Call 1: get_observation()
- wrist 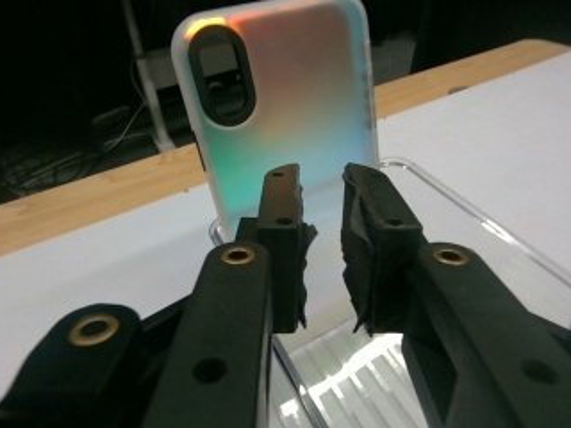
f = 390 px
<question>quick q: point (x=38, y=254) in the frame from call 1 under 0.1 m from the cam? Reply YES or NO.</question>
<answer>NO.</answer>
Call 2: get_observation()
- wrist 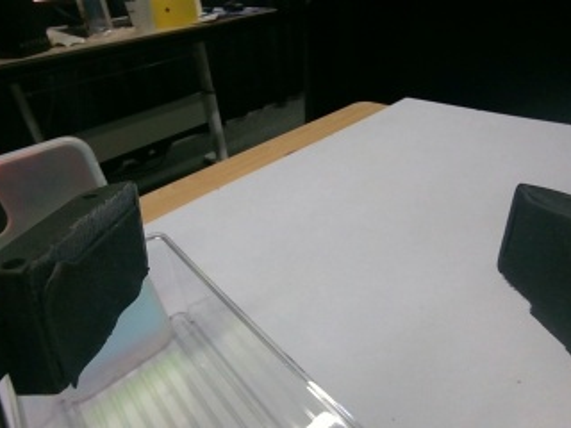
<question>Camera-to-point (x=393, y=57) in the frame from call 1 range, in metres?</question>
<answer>2.282 m.</answer>
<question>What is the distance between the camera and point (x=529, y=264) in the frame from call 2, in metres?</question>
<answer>0.082 m.</answer>
